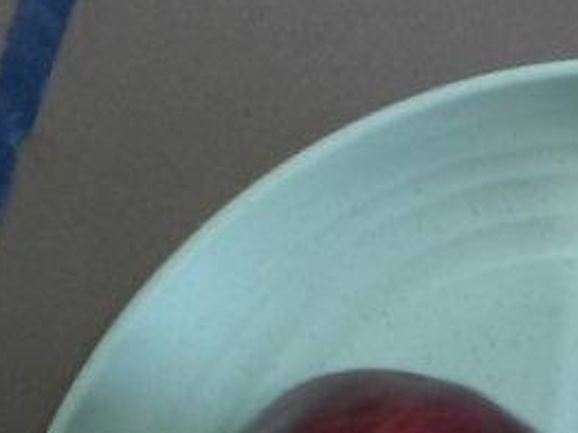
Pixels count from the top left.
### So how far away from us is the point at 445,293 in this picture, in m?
Roughly 0.221 m from the viewpoint.

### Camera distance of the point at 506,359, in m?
Estimated at 0.224 m.

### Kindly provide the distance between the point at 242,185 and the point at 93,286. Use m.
~0.039 m

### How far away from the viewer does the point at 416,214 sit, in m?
Approximately 0.214 m.

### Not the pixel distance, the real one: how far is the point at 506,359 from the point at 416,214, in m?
Looks like 0.039 m.

